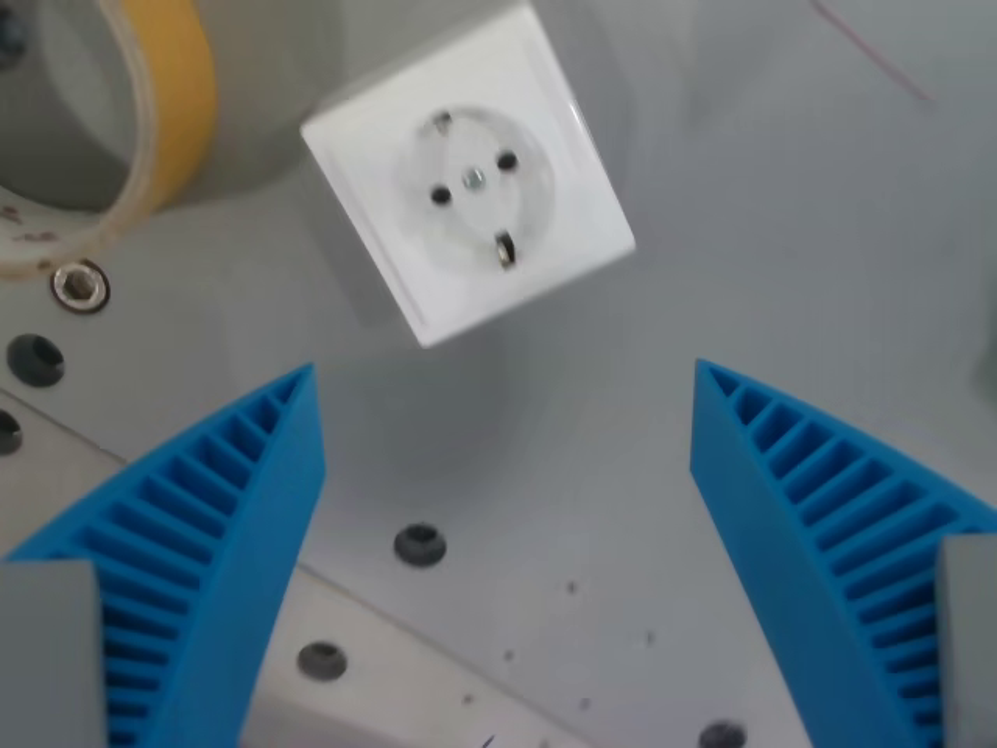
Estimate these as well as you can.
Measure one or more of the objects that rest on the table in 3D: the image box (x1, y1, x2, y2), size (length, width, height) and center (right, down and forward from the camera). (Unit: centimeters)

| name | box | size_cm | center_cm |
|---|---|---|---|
| white power socket | [302, 5, 634, 348] | [6.2, 6.0, 4.9] | [-0.6, -5.4, 24.7] |

